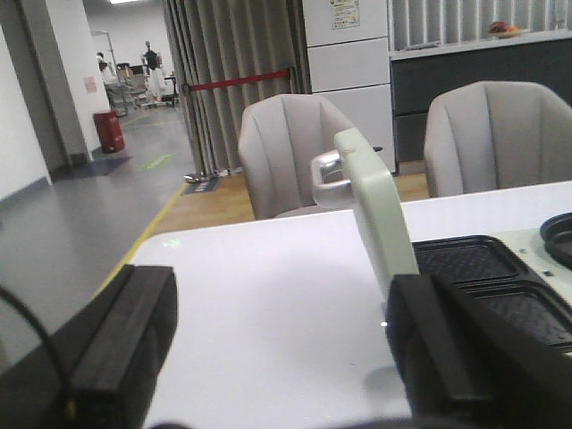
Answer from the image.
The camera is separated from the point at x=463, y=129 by 136 cm.
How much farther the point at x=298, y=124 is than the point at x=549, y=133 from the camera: 48 cm.
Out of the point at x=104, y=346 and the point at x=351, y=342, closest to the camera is the point at x=104, y=346.
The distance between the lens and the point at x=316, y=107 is 177 cm.
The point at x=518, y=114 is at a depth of 134 cm.
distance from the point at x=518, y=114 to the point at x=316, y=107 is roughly 73 cm
